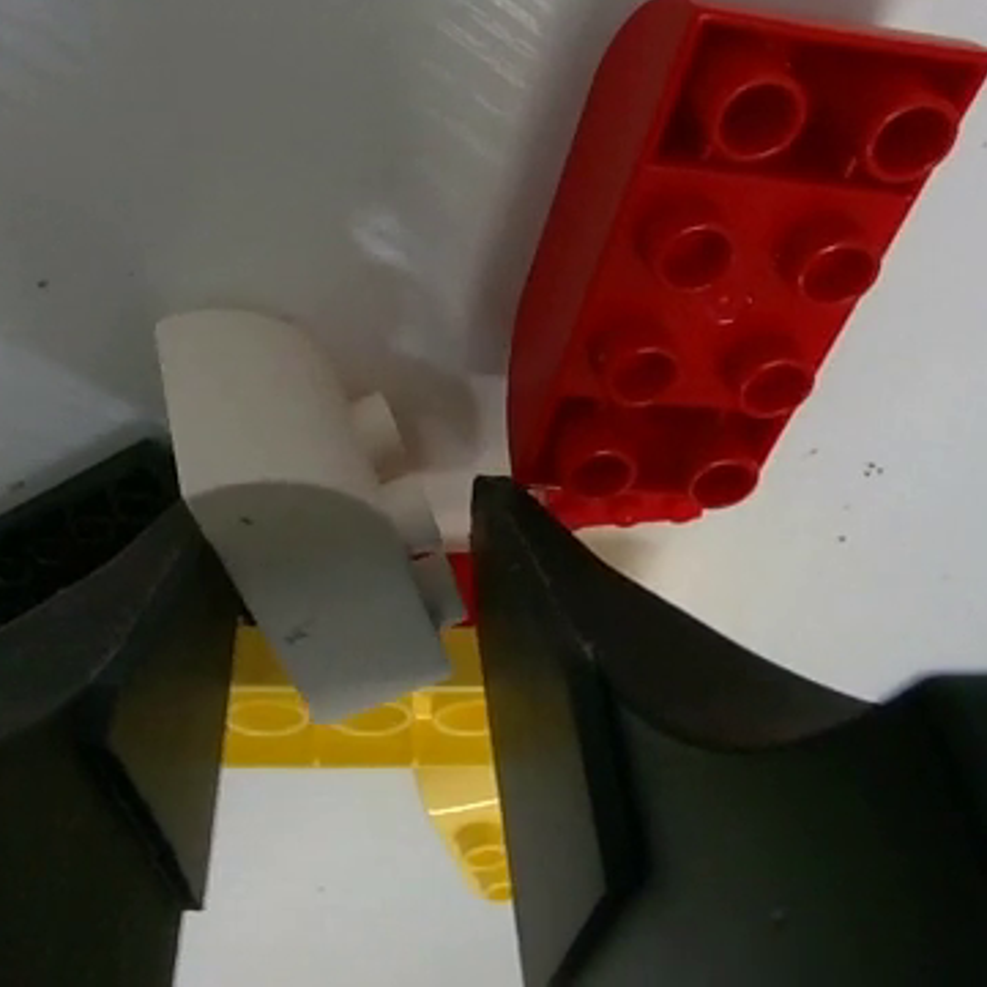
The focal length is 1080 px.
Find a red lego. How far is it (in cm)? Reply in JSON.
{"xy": [750, 159], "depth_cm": 10.1}
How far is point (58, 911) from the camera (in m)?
0.064
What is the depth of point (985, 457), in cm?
16.6
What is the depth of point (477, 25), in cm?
11.4
